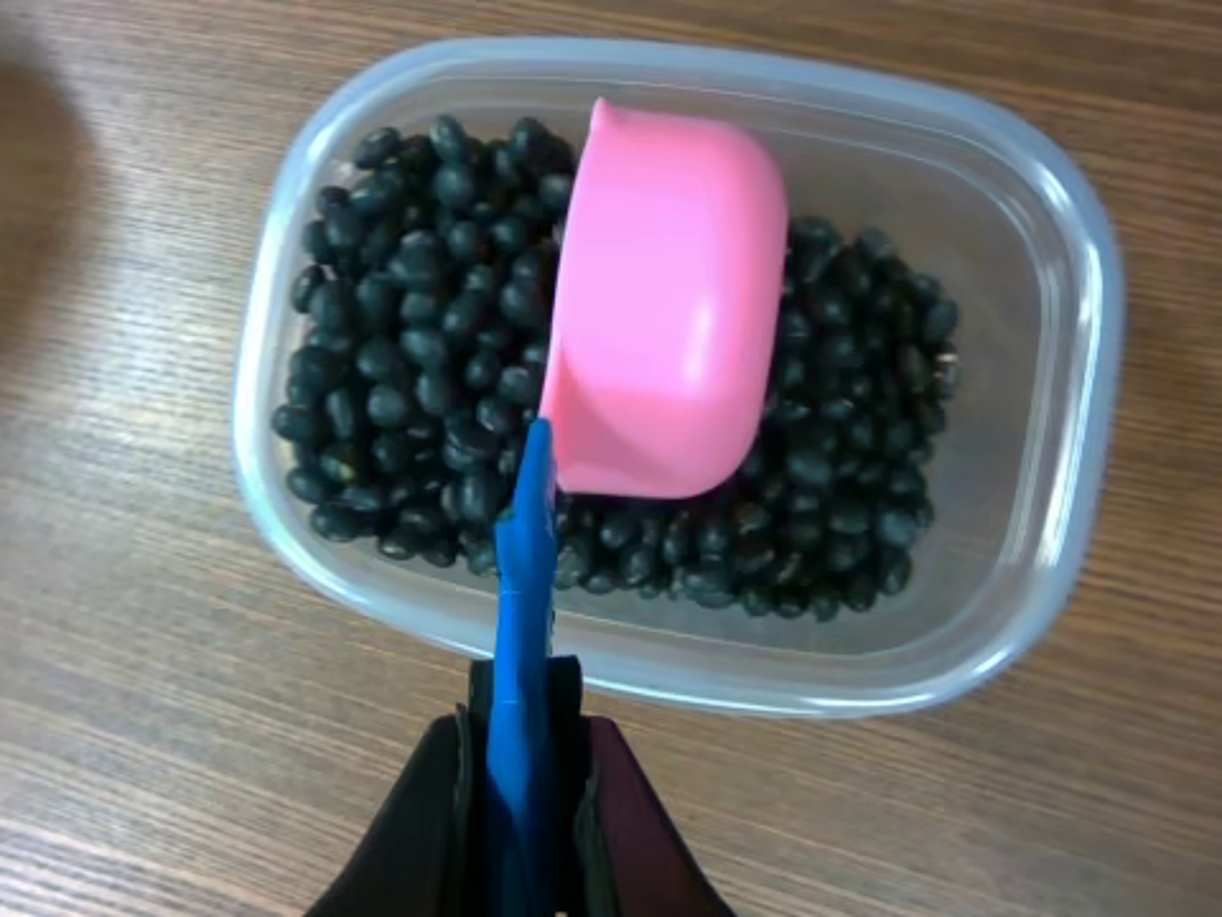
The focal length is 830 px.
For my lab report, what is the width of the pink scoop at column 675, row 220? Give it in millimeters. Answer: Around 36 mm
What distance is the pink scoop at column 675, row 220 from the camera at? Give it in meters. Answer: Around 0.134 m
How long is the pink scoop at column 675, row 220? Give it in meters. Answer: Around 0.066 m
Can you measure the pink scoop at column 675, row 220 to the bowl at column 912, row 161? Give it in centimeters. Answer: Around 5.7 cm
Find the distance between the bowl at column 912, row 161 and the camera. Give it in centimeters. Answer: Around 15.6 cm
